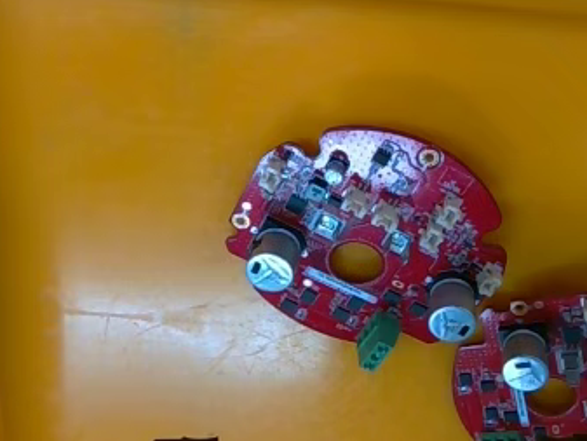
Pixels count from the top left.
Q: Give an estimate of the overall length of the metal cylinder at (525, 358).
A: 2.1 cm.
